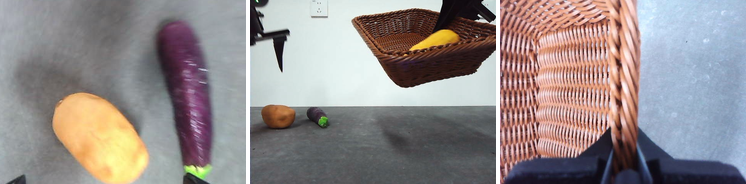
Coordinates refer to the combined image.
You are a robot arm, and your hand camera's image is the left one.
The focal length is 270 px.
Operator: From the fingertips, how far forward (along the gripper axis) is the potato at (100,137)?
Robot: 0.087 m more.
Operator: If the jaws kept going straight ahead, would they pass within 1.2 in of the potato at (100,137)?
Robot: yes
